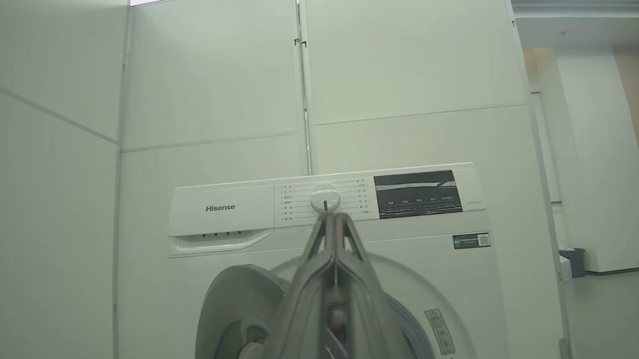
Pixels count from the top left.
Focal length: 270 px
The depth at the point at (239, 60) is 1.161m.
The point at (505, 138) and the point at (613, 219) are 2.356m apart.
Seen from the camera, the point at (505, 138) lies at a depth of 0.999m.
The point at (249, 248) sits 0.438m from the camera.
The direct distance between the point at (118, 15) and the point at (202, 176) works out to 0.868m.
